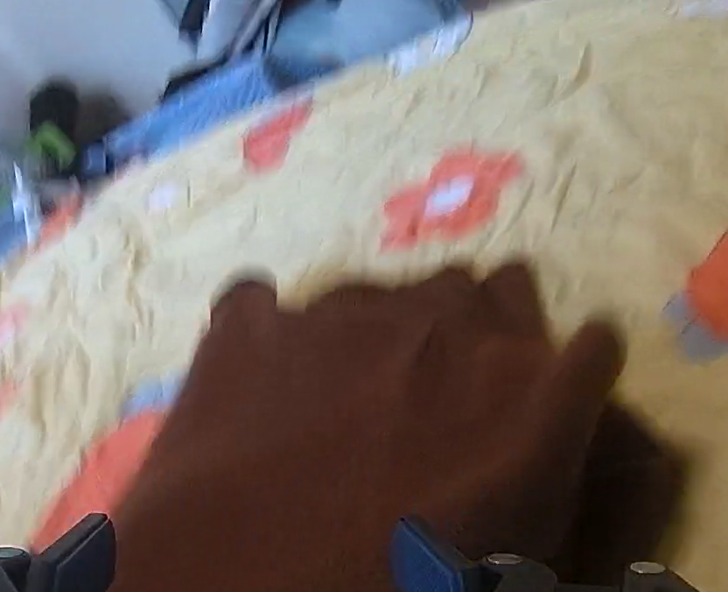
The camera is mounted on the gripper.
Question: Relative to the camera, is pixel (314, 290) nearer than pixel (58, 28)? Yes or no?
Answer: Yes.

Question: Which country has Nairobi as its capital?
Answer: Nairobi is the capital of Kenya.

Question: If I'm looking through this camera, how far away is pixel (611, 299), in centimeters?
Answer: 25.3 cm.

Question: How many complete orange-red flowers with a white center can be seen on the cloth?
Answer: There is one complete flower like that.

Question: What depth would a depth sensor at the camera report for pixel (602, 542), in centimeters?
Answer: 16.3 cm.

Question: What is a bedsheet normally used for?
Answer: Covering a mattress

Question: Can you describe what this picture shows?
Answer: A blurry view of a dark brown, hand-like shape over a wrinkled yellow cloth with a flower pattern, with blue fabric and other clutter behind it.

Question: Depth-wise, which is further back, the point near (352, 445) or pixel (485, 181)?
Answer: Pixel (485, 181).

